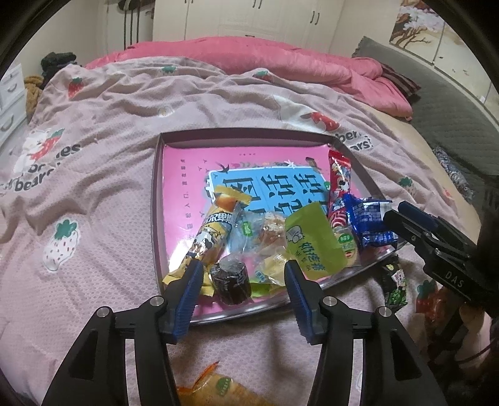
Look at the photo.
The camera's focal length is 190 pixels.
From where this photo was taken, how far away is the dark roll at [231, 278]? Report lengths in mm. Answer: 130 millimetres
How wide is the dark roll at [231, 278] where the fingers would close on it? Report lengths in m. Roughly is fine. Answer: 0.03 metres
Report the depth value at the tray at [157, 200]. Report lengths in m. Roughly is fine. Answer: 0.18 metres
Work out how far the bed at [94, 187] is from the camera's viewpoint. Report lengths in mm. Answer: 178 millimetres
